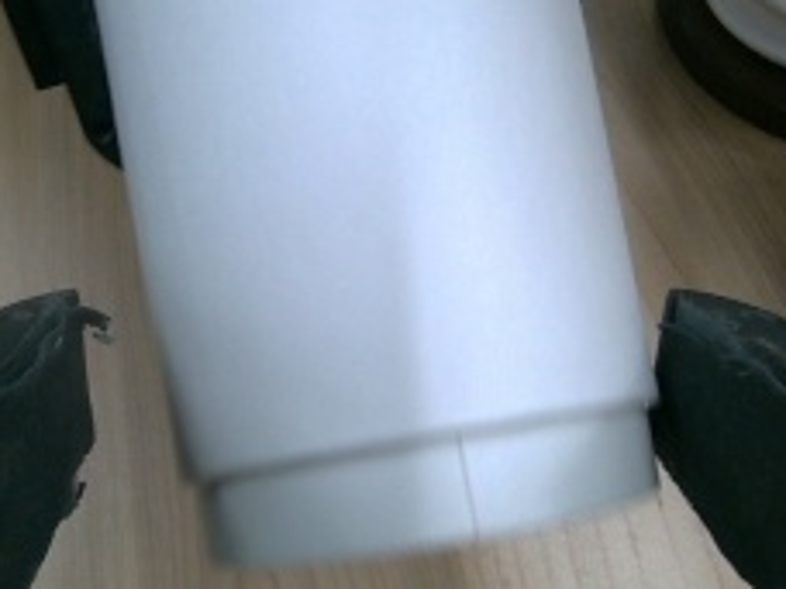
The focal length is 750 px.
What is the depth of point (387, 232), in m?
0.081
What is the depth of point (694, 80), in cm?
21.9
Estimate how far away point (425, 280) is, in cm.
8.0
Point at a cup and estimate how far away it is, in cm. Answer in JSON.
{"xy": [356, 191], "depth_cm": 8.2}
